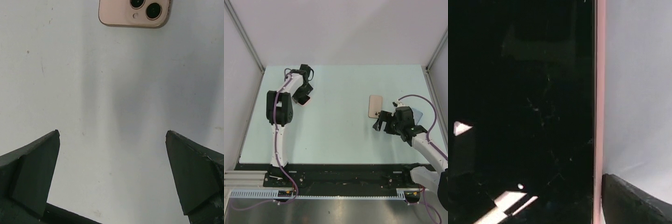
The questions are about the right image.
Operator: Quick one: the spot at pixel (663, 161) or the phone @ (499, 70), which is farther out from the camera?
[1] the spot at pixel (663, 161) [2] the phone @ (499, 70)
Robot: [1] the spot at pixel (663, 161)
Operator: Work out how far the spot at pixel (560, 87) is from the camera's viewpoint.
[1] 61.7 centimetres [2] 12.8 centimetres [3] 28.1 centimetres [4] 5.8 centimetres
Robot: [2] 12.8 centimetres
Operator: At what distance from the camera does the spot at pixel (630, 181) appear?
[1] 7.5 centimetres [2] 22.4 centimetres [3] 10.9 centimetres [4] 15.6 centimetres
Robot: [4] 15.6 centimetres
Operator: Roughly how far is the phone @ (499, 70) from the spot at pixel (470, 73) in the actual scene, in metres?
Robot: 0.012 metres
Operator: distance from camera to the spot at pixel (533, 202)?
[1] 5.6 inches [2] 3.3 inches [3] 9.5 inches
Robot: [1] 5.6 inches
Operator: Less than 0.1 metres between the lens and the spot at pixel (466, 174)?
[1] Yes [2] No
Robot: [2] No
